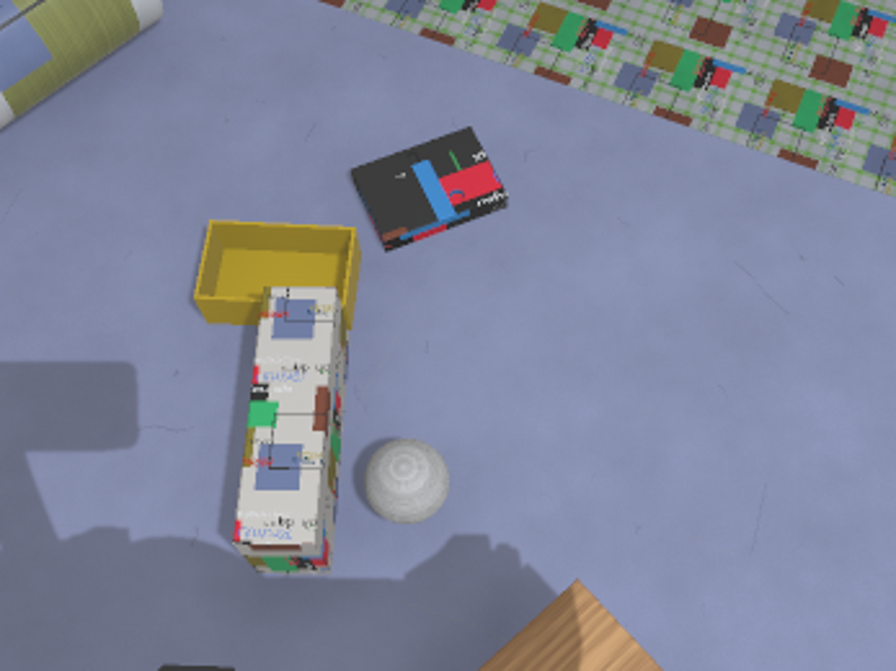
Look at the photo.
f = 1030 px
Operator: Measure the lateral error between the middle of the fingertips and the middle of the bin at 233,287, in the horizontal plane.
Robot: Approx. 24.3 cm
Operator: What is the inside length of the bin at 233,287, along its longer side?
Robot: Approx. 6.3 cm
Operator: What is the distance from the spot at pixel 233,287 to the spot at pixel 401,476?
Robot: Approx. 13.7 cm
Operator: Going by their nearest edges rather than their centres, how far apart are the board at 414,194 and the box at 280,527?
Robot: Approx. 4.7 cm
